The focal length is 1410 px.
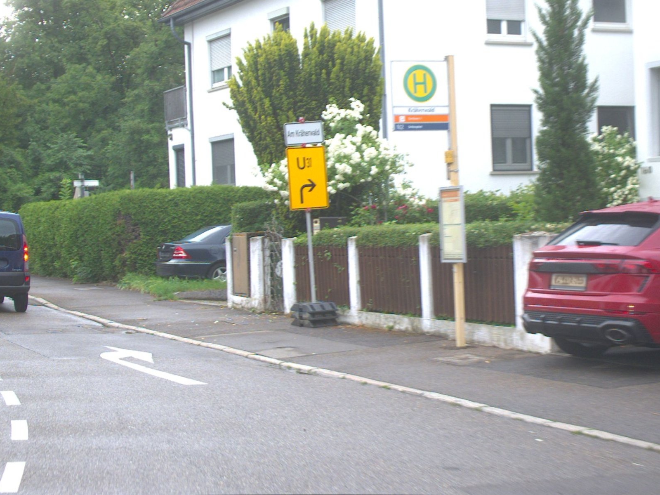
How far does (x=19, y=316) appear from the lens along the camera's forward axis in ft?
80.0

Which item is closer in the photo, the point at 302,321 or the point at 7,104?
the point at 302,321

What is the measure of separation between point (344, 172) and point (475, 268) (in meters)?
6.09

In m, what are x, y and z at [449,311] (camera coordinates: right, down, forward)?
(1.51, 0.80, 17.85)

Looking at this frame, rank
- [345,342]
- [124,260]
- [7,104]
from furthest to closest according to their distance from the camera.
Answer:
[7,104]
[124,260]
[345,342]

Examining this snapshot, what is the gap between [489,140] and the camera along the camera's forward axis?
31.4 metres

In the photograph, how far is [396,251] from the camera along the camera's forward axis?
754 inches

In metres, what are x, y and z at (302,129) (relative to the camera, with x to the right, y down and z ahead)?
(-0.40, -1.67, 20.25)

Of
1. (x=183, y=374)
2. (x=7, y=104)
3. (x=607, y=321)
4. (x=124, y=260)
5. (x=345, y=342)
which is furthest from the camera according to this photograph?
(x=7, y=104)

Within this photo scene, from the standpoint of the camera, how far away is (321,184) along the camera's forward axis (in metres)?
20.4

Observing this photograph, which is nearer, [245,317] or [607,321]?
[607,321]

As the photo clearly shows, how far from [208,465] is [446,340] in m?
8.78

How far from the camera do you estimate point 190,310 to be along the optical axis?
82.3 ft

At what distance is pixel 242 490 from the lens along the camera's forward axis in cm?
819

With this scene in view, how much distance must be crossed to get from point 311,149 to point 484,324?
15.1 ft

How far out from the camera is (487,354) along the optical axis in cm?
1615

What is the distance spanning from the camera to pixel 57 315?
24816mm

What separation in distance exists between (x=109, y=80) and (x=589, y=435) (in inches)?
2621

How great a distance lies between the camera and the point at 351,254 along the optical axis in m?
20.6

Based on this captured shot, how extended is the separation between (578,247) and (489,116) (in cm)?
1816

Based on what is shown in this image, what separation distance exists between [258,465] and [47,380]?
548 centimetres

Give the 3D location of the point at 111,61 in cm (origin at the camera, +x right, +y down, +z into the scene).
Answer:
(-1208, -1023, 7812)

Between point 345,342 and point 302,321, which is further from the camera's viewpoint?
point 302,321
